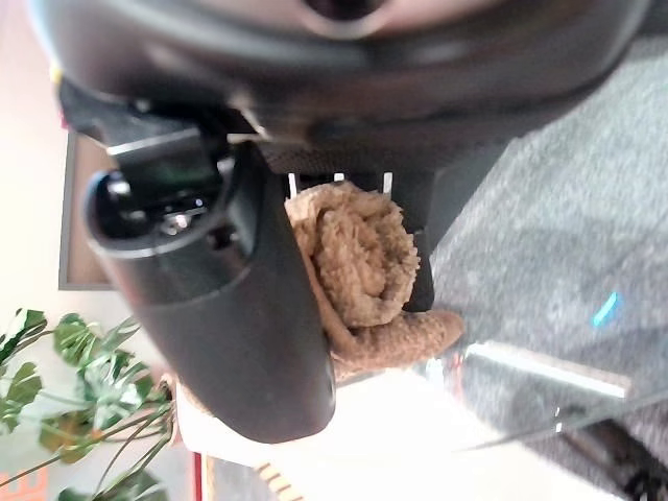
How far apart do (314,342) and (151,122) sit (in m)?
0.057

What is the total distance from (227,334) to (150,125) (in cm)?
3.9

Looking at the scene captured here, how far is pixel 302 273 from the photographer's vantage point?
0.239 ft

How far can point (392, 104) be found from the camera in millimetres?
49

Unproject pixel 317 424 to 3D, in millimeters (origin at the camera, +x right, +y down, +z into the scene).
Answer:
(-4, 48, 93)

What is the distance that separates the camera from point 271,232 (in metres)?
0.061

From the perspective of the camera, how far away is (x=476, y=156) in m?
0.073

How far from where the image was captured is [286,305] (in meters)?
0.068

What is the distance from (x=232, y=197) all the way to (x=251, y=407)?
5.4 centimetres

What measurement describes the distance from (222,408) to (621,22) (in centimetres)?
10.4

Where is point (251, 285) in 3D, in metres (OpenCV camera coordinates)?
(-0.015, 0.005, 0.059)

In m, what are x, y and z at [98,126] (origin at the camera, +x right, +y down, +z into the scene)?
(-0.036, -0.020, 0.049)

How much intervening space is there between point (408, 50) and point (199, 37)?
2.7 centimetres

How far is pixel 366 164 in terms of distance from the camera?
2.98 inches

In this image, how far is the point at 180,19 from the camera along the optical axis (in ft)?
0.129

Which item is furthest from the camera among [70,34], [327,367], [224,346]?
[327,367]

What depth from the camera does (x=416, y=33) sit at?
0.040 metres

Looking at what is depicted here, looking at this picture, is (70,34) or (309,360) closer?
(70,34)

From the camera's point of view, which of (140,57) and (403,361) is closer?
(140,57)

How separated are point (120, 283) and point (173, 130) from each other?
27 mm

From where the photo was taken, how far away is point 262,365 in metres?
0.071

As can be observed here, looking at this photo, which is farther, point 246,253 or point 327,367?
point 327,367

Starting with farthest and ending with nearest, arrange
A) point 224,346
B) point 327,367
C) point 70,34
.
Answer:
point 327,367
point 224,346
point 70,34
